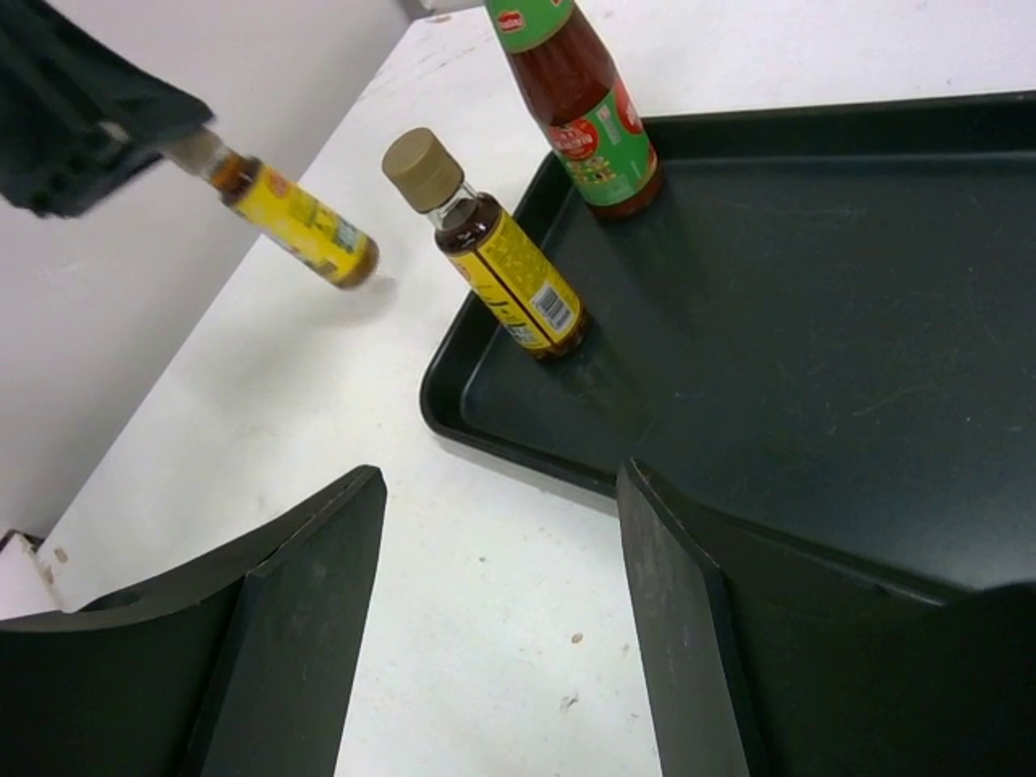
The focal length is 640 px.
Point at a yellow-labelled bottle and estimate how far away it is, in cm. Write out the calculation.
Position in the image: (479, 238)
Opposite edges: (457, 268), (514, 220)
Apparent size = sqrt((514 - 457)^2 + (268 - 220)^2) = 75 px
Physical size: about 3.7 cm
Depth = focal length * physical size / apparent size = 640 * 3.7 / 75 = 31.6 cm
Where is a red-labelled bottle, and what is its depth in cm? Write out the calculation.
Position in the image: (562, 65)
Opposite edges: (536, 118), (618, 79)
Apparent size = sqrt((618 - 536)^2 + (118 - 79)^2) = 91 px
Physical size: about 4.8 cm
Depth = focal length * physical size / apparent size = 640 * 4.8 / 91 = 33.8 cm
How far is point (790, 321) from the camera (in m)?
0.32
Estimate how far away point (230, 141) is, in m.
0.69
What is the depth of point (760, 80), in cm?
40.7
